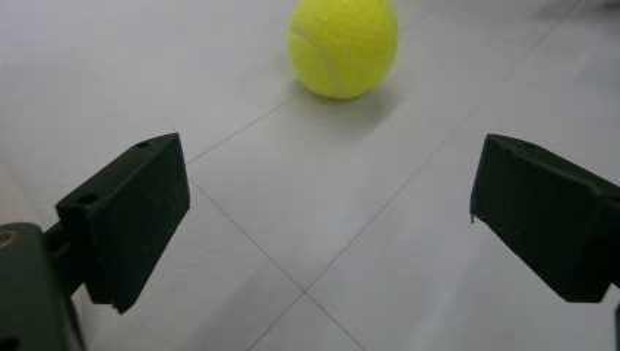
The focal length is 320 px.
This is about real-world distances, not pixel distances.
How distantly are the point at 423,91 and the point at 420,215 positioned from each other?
10.3 centimetres

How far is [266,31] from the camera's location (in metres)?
0.259

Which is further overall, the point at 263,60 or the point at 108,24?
the point at 108,24

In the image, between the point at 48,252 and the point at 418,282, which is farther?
the point at 418,282

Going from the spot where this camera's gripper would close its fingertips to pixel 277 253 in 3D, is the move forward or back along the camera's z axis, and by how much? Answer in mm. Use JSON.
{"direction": "forward", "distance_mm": 23}

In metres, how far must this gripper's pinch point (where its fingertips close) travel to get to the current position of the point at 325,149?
0.066

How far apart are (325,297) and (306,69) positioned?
0.401 feet

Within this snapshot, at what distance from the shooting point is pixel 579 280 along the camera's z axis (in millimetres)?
66

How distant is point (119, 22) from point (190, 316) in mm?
252

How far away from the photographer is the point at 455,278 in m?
0.131

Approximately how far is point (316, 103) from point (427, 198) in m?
0.091

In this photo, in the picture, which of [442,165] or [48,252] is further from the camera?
[442,165]

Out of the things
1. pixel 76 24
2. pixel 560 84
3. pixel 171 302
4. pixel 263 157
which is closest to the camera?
pixel 171 302

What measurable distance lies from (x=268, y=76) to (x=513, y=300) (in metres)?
0.186

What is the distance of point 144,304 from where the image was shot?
11.9cm

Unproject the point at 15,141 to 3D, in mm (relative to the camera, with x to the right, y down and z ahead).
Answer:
(-158, -19, 169)

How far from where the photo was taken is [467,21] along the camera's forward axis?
0.938 feet

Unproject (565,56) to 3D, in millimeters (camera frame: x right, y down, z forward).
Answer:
(206, -96, 254)

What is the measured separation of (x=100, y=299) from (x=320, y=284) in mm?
80

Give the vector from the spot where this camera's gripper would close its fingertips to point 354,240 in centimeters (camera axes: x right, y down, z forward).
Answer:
(1.0, 2.7, 2.9)

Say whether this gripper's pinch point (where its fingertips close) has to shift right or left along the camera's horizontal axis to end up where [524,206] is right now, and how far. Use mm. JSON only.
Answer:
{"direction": "right", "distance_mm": 42}

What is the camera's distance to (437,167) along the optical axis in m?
0.171

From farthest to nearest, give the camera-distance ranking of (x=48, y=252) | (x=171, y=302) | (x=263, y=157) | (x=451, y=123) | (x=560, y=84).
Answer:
1. (x=560, y=84)
2. (x=451, y=123)
3. (x=263, y=157)
4. (x=171, y=302)
5. (x=48, y=252)

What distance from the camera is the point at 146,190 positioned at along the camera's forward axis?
74 mm

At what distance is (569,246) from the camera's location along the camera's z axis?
6.6 cm

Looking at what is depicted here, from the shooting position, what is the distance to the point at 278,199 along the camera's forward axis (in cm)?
15.3

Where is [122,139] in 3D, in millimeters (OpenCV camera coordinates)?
(-103, -20, 174)
